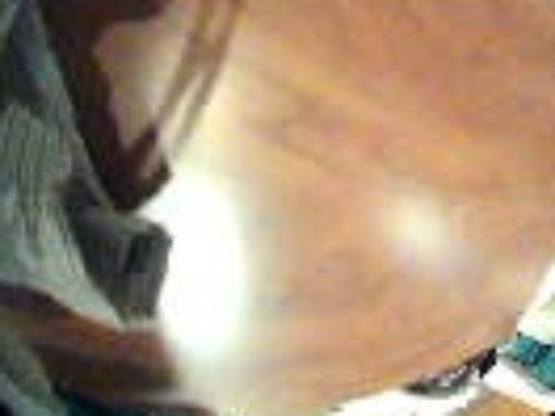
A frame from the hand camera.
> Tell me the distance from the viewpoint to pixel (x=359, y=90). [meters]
roughly 0.175 m
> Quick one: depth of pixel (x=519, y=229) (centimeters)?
roughly 33.1 cm
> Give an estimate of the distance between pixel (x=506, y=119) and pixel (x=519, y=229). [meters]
roughly 0.179 m
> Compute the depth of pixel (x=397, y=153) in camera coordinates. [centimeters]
roughly 20.9 cm
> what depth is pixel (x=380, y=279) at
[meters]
roughly 0.281 m
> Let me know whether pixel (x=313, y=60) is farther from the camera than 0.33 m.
no
